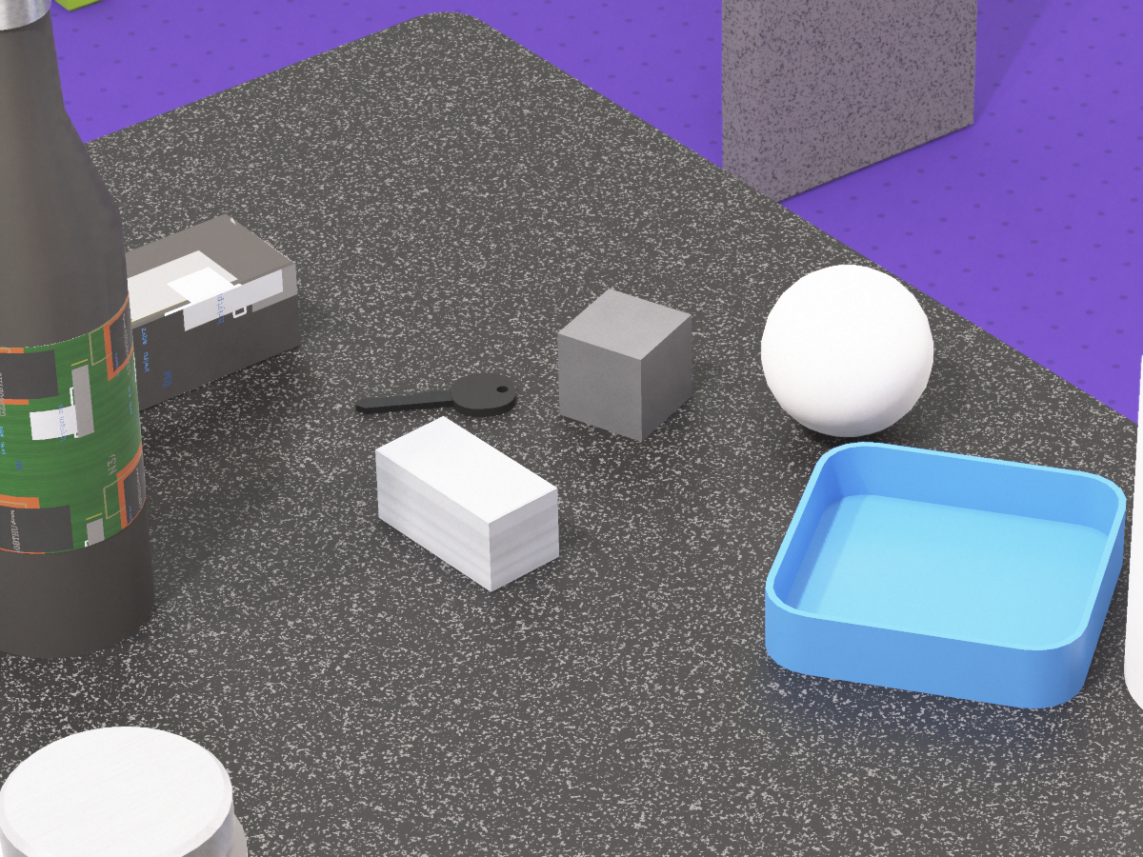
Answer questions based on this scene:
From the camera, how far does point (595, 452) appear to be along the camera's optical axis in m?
1.511

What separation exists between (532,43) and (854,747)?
5.455 ft

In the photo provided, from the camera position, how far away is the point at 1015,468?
1.461m

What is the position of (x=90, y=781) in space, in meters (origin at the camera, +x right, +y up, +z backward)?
(-0.124, -0.091, -1.179)

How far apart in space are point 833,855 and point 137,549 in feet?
0.804

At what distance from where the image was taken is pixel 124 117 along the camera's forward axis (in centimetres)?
292.7

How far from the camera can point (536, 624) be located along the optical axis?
143.2 cm

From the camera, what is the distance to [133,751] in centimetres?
118.9

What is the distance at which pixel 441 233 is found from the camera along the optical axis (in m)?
1.630

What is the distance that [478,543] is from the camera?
1440 mm

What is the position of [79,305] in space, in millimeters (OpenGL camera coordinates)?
(-146, 37, -1357)

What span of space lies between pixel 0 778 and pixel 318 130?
1.293 feet

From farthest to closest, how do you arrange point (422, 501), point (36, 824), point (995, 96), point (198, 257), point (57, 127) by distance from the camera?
point (995, 96)
point (198, 257)
point (422, 501)
point (57, 127)
point (36, 824)

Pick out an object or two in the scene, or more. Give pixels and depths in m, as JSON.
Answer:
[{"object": "ball", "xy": [847, 350], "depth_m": 1.479}, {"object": "tray", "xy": [946, 574], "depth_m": 1.444}]

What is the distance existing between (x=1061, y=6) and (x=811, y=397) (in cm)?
158.2

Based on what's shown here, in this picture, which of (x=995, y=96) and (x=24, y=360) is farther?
(x=995, y=96)

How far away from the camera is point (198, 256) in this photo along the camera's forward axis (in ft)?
5.098

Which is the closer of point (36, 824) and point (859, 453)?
point (36, 824)
